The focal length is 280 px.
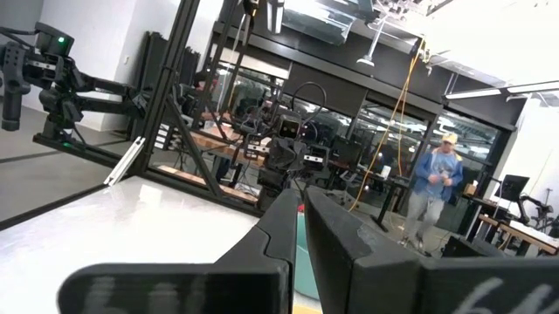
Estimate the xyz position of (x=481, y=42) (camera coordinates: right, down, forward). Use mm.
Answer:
(2484, -1358, 3393)

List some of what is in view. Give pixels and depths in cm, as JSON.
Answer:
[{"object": "table", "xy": [131, 235], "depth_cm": 47.3}]

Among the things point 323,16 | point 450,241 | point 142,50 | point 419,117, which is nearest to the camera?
point 450,241

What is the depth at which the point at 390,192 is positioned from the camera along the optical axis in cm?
401.6

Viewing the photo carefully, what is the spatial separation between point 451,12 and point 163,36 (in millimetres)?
3735

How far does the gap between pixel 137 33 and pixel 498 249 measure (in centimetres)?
498.5

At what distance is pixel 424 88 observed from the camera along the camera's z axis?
4288 millimetres

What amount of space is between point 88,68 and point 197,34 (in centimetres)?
147.6

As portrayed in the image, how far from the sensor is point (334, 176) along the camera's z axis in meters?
3.892

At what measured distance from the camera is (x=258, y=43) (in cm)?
422.4

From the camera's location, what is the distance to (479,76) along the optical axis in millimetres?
4078

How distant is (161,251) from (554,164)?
18.625 ft

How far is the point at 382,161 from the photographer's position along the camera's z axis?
4.428 metres

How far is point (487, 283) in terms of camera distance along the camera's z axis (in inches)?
1.39

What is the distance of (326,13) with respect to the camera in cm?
351.6

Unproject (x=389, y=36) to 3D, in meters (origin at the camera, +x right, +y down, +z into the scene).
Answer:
(1.606, -1.690, 4.027)

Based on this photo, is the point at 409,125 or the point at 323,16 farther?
the point at 409,125

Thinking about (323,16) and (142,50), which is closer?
(323,16)
